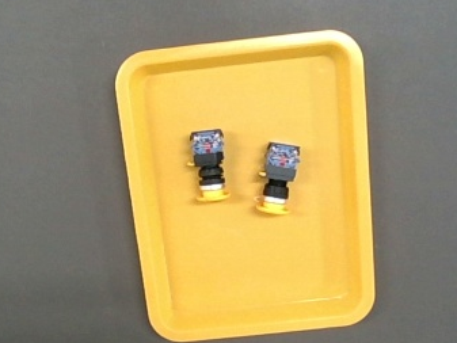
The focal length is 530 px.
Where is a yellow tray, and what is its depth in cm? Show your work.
Location: (231, 270)
Endpoints: (236, 40), (267, 333)
Span in the image = sqrt((267 - 236)^2 + (333 - 40)^2) = 295 px
Physical span ≈ 33.4 cm
Depth = focal length * physical span / span in the image = 530 * 33.4 / 295 = 60.0 cm
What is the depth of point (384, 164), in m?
0.602
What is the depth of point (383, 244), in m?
0.622
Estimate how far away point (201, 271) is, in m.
0.633
